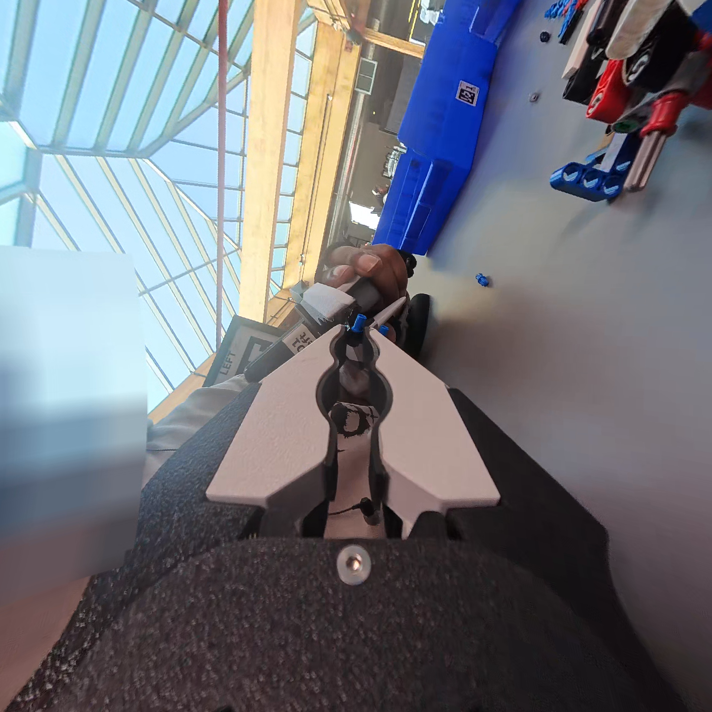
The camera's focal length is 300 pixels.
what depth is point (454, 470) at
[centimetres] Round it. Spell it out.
Seven centimetres.
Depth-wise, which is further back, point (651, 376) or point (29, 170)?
Point (29, 170).
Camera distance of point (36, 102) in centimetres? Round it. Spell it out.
Three hundred forty-nine centimetres.
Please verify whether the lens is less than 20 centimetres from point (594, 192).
Yes.
